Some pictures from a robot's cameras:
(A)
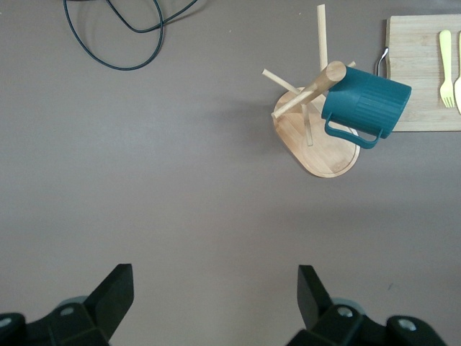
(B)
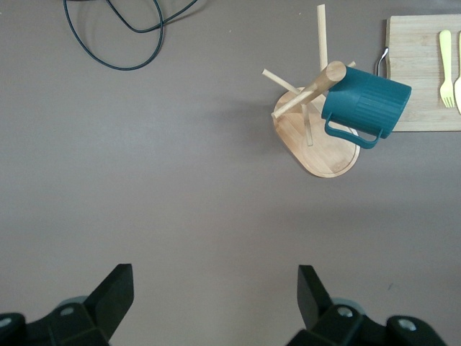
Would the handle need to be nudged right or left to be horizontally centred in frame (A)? Left
